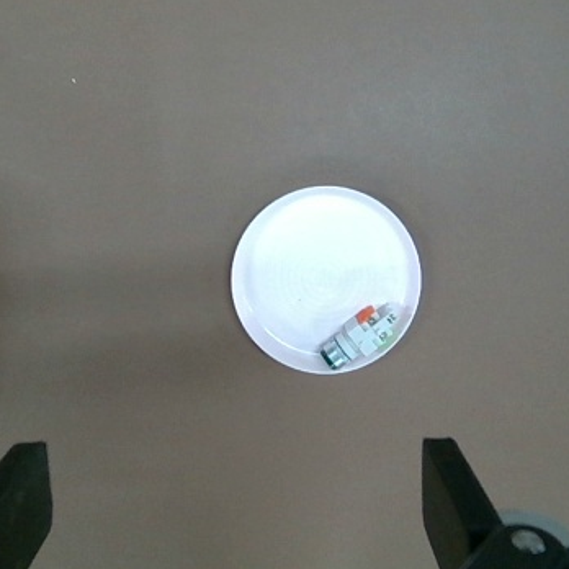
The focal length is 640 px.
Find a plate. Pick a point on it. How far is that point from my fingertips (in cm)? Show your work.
Where the fingertips would meet: pixel (236, 452), depth ≈ 16.4 cm
Plate: pixel (327, 252), depth ≈ 62.9 cm
Ahead = object depth - fingertip depth = 62.9 - 16.4 = 46.5 cm
Right of the fingertips ≈ 6.0 cm
Down from the fingertips ≈ -2.9 cm
Straight-line distance = sqrt(ahead^2 + right^2 + down^2) = sqrt(46.5^2 + 6.0^2 + (-2.9)^2) = 47.0 cm
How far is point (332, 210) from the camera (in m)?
0.625
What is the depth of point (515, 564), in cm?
9.8
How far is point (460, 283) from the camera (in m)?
0.629
